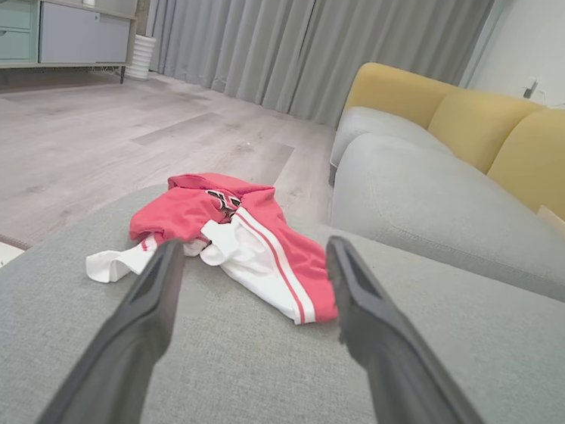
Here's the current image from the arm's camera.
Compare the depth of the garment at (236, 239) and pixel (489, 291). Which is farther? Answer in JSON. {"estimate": "pixel (489, 291)"}
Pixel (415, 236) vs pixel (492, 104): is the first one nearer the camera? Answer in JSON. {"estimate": true}
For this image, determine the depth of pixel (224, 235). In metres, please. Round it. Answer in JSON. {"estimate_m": 0.35}
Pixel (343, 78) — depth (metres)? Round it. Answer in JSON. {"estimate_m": 3.76}
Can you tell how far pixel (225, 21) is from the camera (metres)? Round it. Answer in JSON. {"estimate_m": 3.70}
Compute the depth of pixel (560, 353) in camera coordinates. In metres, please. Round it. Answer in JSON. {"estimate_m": 0.39}
